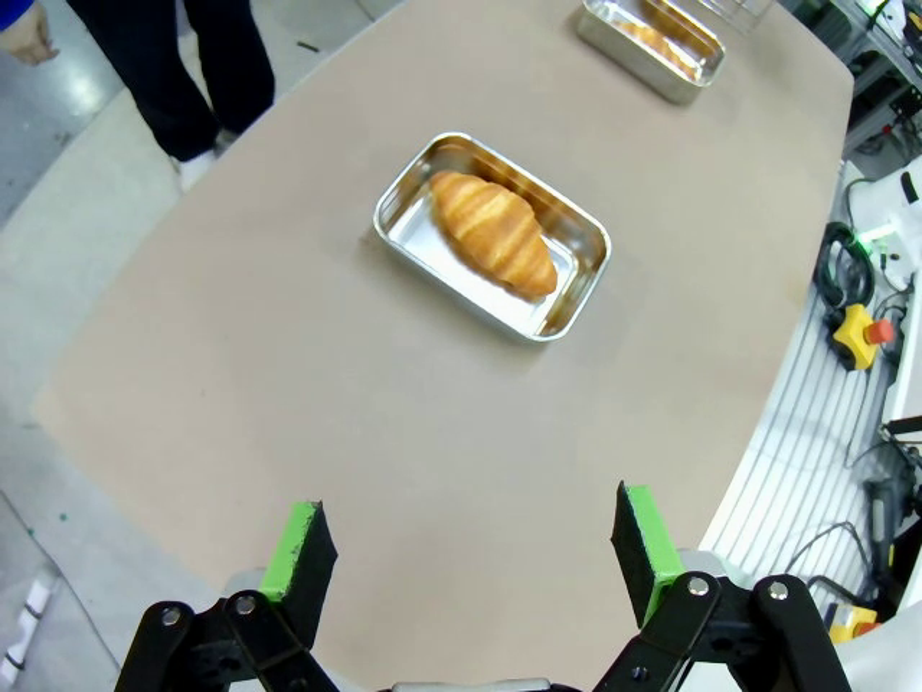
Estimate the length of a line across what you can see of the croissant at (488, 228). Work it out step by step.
Real span: about 12.7 cm
Edge pixels: (430, 195), (553, 266)
Apparent span = sqrt((553 - 430)^2 + (266 - 195)^2) = 142 px
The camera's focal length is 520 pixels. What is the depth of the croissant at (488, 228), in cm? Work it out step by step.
Distance = focal length * real span / apparent span = 520 * 12.7 / 142 = 46.5 cm
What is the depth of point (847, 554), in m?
0.635
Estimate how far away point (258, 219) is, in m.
0.444
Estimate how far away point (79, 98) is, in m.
1.349
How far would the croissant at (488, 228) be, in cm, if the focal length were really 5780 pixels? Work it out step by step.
Distance = focal length * real span / apparent span = 5780 * 12.7 / 142 = 516.9 cm
